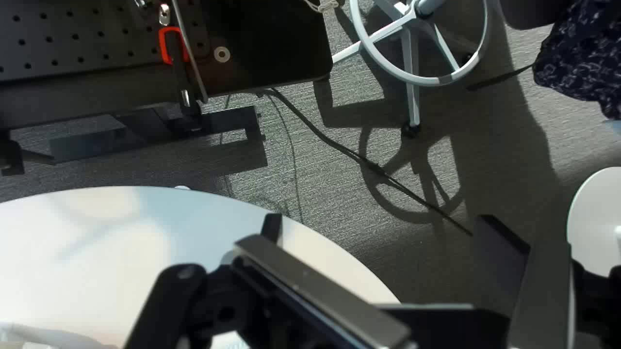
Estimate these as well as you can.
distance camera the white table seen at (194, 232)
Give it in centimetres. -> ~47.8 cm.
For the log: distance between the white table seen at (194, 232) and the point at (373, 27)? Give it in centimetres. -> ~122.1 cm.
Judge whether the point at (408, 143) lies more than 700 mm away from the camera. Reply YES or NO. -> YES.
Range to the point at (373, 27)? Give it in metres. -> ~1.415 m.
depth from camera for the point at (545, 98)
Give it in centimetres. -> ~153.7 cm.
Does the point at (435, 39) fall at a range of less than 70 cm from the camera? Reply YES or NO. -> NO.
